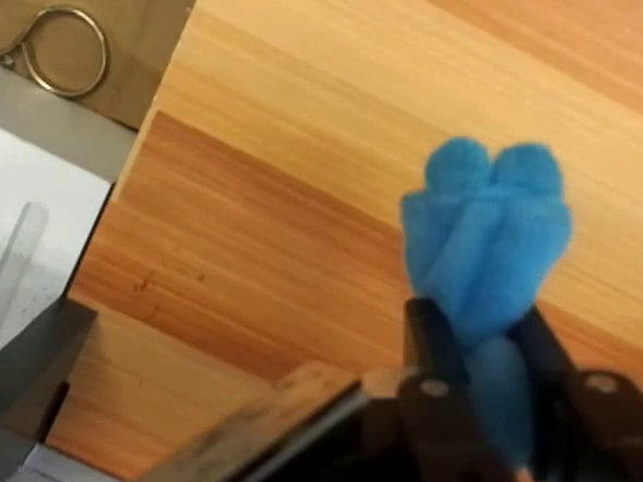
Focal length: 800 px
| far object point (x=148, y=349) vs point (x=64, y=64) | point (x=64, y=64) |
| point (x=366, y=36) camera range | 238 mm |
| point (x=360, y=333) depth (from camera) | 256 mm |
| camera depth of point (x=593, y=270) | 249 mm |
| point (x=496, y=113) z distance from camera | 241 mm |
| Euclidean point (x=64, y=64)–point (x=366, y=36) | 162 mm |
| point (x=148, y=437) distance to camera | 263 mm |
